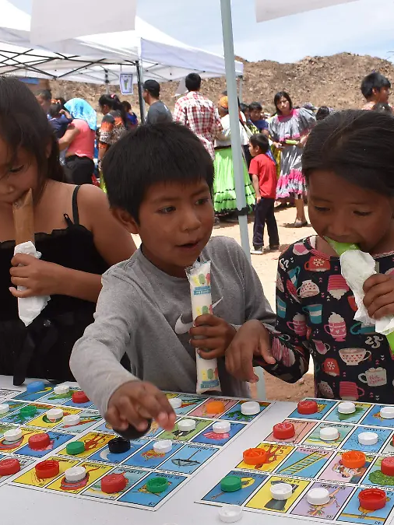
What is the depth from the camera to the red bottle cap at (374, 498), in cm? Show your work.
Opposite edges: (358, 499), (387, 499)
True span across the line of sight ≈ 4.3 cm
Apparent span = 387 - 358 = 29 px
Focal length ≈ 670 px
Depth = focal length · true span / apparent span = 670 · 4.3 / 29 = 99.3 cm
